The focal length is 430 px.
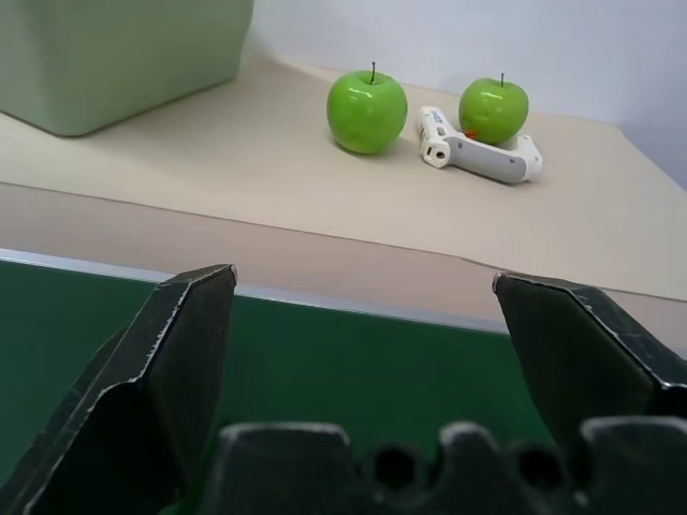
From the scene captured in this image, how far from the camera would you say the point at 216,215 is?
27.8 cm

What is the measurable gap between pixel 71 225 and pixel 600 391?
27.2 centimetres

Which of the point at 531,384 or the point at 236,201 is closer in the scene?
the point at 531,384

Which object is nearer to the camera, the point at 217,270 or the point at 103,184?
the point at 217,270

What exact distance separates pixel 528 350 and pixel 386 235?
0.692 ft

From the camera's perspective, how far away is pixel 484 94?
430 millimetres

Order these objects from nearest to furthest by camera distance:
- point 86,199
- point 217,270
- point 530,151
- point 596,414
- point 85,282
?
point 596,414, point 217,270, point 85,282, point 86,199, point 530,151

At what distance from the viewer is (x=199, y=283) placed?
0.08m

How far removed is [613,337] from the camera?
0.06m

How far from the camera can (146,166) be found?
0.31 meters

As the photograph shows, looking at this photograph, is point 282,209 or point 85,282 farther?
point 282,209

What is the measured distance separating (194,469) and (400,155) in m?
0.36

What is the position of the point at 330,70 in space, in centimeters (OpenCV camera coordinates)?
(-1.2, -24.5, 55.6)

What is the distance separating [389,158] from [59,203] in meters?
0.26

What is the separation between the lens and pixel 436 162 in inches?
15.30

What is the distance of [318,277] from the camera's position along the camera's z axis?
0.25 m

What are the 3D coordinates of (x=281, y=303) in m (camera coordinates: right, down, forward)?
(-0.017, 0.014, 0.124)

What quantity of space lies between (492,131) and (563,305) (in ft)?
1.31

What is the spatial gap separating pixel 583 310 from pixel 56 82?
34.7cm

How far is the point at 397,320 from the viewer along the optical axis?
4.88 inches

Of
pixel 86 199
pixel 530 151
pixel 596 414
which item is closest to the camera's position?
pixel 596 414

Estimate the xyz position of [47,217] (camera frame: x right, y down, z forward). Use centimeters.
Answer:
(-17.4, -2.3, 25.0)

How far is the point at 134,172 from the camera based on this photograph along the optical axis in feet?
0.99
